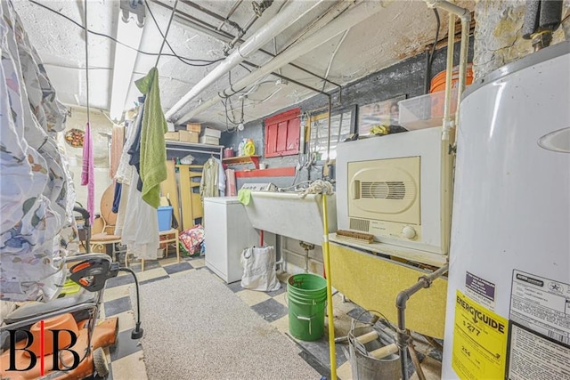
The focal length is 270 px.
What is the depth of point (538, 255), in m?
0.56
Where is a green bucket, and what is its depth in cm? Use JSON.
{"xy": [306, 305], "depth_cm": 145.0}
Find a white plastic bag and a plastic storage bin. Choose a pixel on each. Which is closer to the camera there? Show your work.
White plastic bag: at (259, 269), depth ≈ 207.6 cm
Plastic storage bin: at (425, 110), depth ≈ 115.7 cm
Compare the depths: 115.7 < 207.6
Closer: plastic storage bin
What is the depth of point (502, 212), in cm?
60.2
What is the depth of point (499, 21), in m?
0.79
